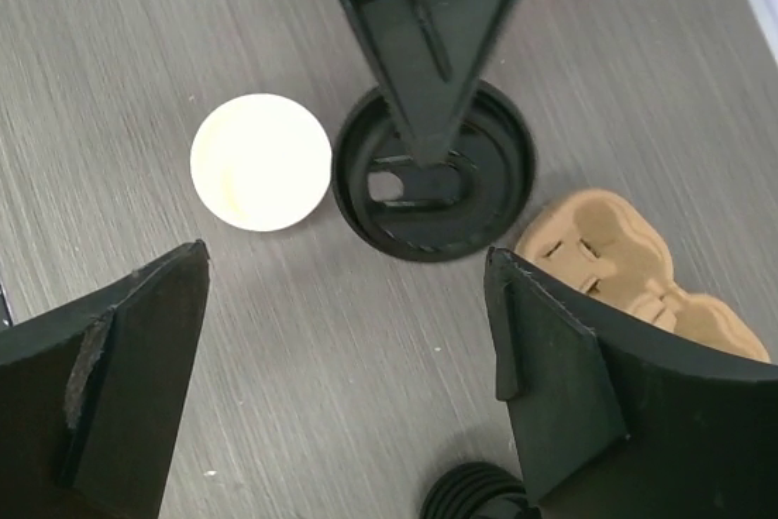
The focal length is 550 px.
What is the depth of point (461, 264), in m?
0.45
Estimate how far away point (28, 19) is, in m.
0.43
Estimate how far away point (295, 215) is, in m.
0.35
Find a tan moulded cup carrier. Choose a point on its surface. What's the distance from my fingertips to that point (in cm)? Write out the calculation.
Where the fingertips would meet: at (344, 260), depth ≈ 14.9 cm
Tan moulded cup carrier: at (641, 272), depth ≈ 42.2 cm
Ahead = object depth − fingertip depth = 42.2 − 14.9 = 27.3 cm
Right of the fingertips ≈ 22.4 cm
Down from the fingertips ≈ 4.3 cm
Straight-line distance = √(ahead² + right² + down²) = √(27.3² + 22.4² + 4.3²) = 35.6 cm
